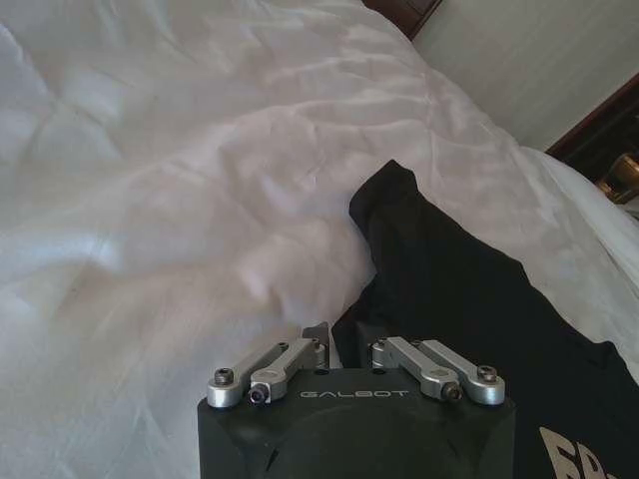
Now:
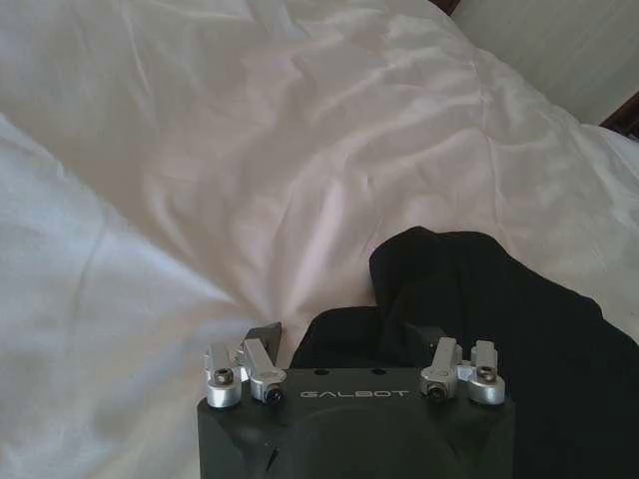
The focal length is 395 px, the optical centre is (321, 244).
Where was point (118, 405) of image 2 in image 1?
[70, 234]
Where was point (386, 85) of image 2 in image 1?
[341, 71]
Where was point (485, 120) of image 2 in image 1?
[430, 117]
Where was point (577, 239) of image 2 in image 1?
[503, 221]
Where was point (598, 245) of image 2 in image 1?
[522, 229]
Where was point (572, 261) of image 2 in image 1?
[497, 235]
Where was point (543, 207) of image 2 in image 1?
[475, 191]
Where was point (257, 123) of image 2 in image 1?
[215, 69]
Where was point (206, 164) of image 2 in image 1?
[165, 86]
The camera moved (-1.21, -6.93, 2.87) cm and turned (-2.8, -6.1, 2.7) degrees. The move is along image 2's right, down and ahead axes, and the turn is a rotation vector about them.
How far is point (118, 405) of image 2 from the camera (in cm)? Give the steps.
In image 1: (70, 234)
Lens distortion: small
Without the rotation = (70, 234) rotated by (2.8, 6.1, -2.7) degrees = (125, 226)
Parallax in y = 226 - 405 = -179 px
Pixels from centre = 226 - 244 = -18 px
Depth = (focal length · move down - pixels from centre · move ahead) / parallax = (395 · (-6.93) - (-18) · 2.87) / (-179) = (-2737.35 - (-51.66)) / (-179) = -2685.69 / (-179) = 15.0 cm
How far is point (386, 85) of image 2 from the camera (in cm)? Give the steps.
In image 1: (341, 71)
Lens distortion: small
Without the rotation = (341, 71) rotated by (2.8, 6.1, -2.7) degrees = (376, 44)
Parallax in y = 44 - 85 = -41 px
Pixels from centre = 44 - 244 = -200 px
Depth = (focal length · move down - pixels from centre · move ahead) / parallax = (395 · (-6.93) - (-200) · 2.87) / (-41) = (-2737.35 - (-574)) / (-41) = -2163.35 / (-41) = 52.8 cm
